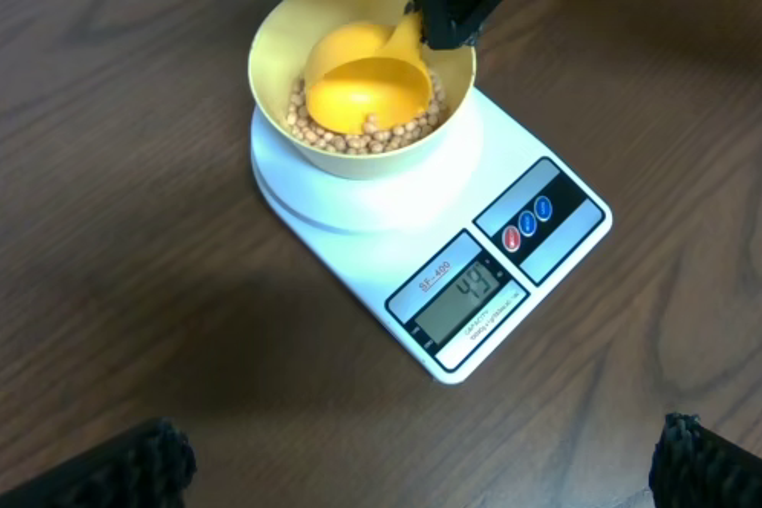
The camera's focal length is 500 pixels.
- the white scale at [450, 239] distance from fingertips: 20.6cm
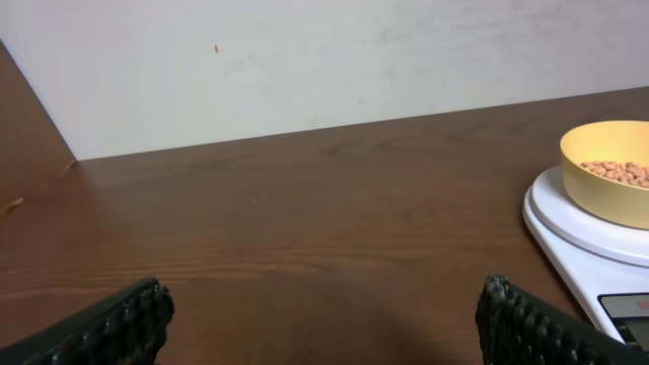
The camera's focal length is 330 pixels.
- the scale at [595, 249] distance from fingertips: 26.7cm
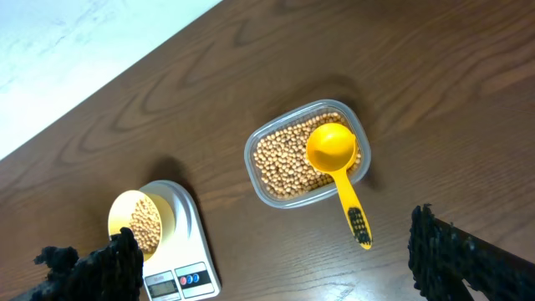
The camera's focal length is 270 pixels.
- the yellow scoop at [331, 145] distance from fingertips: 28.5cm
